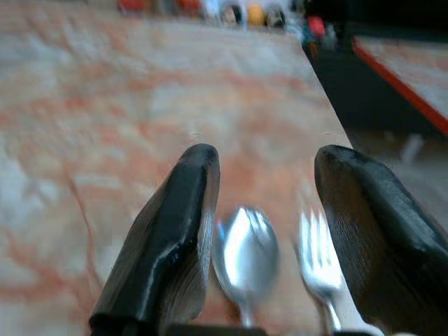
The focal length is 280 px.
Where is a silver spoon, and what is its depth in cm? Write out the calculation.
Position in the image: (245, 255)
Endpoints: (213, 266), (278, 266)
Span in pixels = 278 - 213 = 65 px
Real span ~ 3.6 cm
Distance from the camera = focal length * real span / span in pixels = 280 * 3.6 / 65 = 15.5 cm
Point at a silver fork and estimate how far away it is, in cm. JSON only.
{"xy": [318, 263], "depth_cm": 17.1}
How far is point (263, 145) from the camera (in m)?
0.272
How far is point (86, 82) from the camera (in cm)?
35.3
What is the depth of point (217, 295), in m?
0.153
